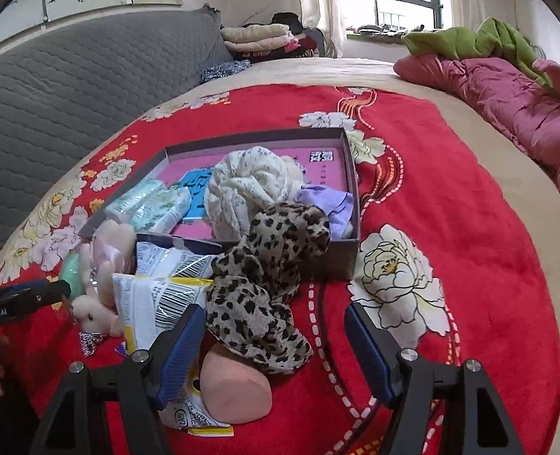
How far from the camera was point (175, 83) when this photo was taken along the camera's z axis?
0.984m

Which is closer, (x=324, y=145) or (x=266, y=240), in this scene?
(x=266, y=240)

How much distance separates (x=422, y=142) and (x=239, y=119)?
357 mm

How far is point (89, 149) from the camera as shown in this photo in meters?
0.591

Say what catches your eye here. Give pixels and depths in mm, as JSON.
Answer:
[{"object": "shallow dark box", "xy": [352, 165], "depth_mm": 235}]

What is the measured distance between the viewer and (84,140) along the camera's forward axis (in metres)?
0.566

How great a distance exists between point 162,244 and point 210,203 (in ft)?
0.217

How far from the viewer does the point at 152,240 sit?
0.581ft

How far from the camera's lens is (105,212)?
0.830 feet

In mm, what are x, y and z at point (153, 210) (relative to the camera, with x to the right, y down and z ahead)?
(-135, -20, 232)

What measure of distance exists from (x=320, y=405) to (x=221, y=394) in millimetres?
58

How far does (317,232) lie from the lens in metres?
0.129

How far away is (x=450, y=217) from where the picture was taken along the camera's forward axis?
20.8cm

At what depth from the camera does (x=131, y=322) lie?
11.2cm

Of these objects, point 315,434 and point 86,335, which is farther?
point 86,335

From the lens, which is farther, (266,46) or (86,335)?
(266,46)

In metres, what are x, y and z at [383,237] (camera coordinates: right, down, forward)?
(0.082, 0.007, 0.177)

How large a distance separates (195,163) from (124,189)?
12.1cm
